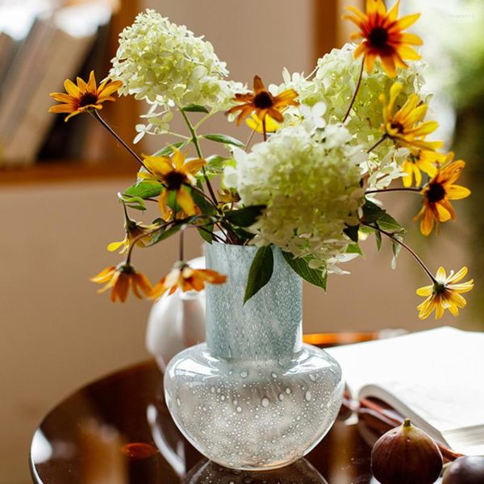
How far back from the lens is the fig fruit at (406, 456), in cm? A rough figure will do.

Somewhere near 110cm.

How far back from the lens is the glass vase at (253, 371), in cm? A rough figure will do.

Somewhere near 111cm.

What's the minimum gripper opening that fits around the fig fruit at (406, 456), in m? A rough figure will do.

Probably around 0.05m.

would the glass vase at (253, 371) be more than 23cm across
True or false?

False.

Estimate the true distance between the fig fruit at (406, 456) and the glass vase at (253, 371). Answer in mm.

approx 142mm

